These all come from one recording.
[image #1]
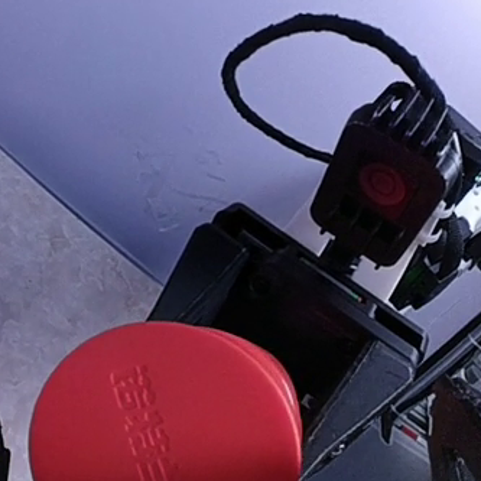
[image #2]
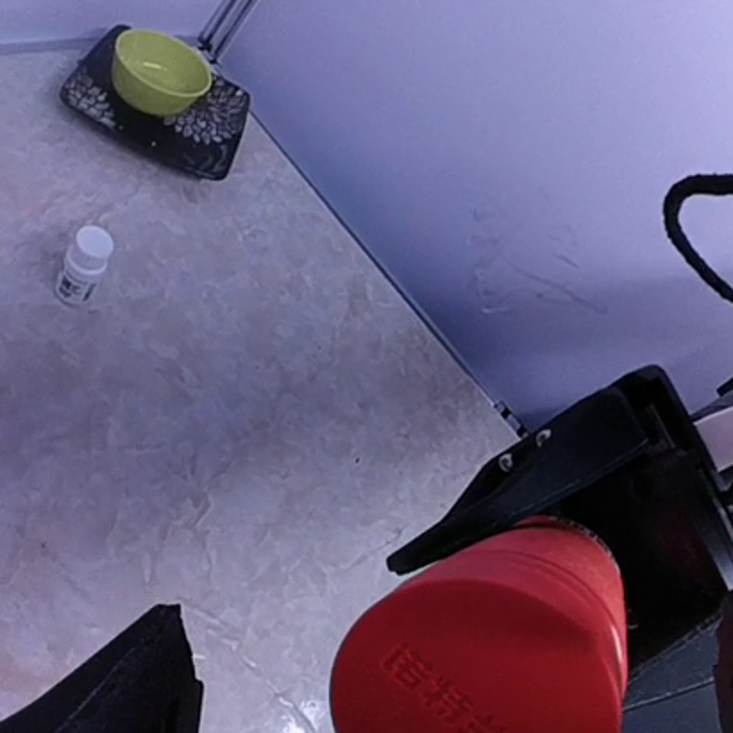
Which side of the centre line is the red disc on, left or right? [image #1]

Left

